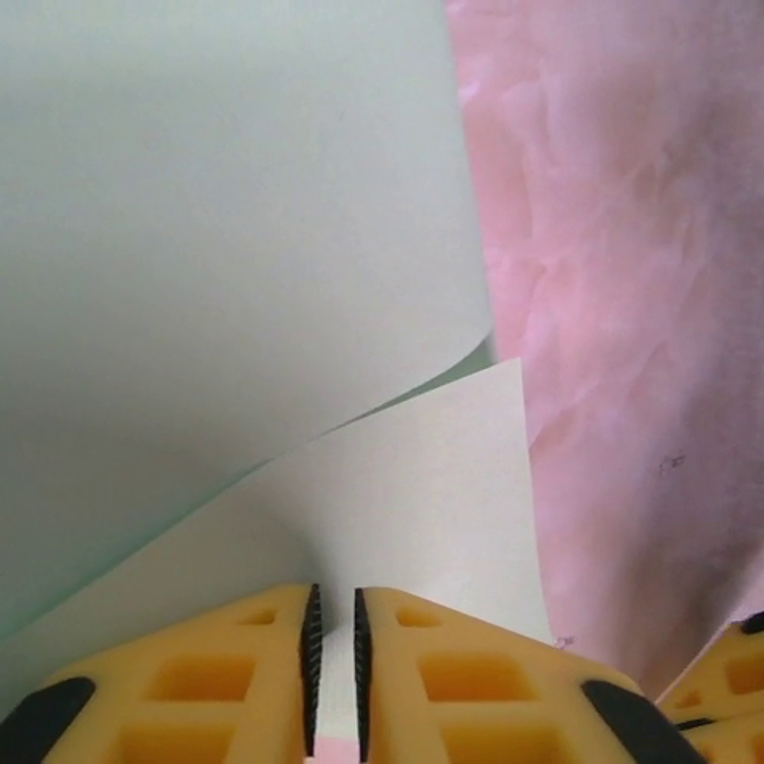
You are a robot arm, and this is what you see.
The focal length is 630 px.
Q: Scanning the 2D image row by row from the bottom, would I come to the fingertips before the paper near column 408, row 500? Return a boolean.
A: true
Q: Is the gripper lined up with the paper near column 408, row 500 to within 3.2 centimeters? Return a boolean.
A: true
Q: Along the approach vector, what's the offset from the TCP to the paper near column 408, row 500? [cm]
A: approximately 1.5 centimeters
